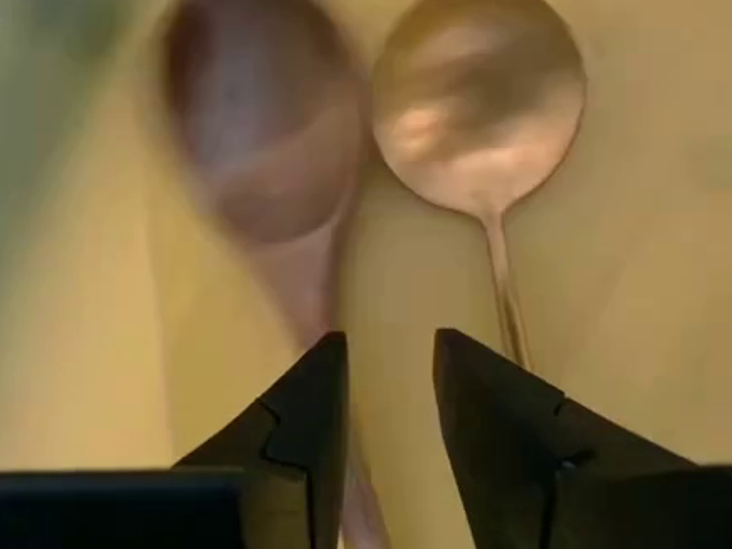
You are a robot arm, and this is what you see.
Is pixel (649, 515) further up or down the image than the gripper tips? down
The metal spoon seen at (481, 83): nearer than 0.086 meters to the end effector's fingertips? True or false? true
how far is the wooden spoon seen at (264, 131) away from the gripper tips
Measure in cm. approximately 6.0 centimeters
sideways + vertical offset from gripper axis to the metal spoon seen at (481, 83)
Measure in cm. 2.4 centimeters right; 4.9 centimeters up
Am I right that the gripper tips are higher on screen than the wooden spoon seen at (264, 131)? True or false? false
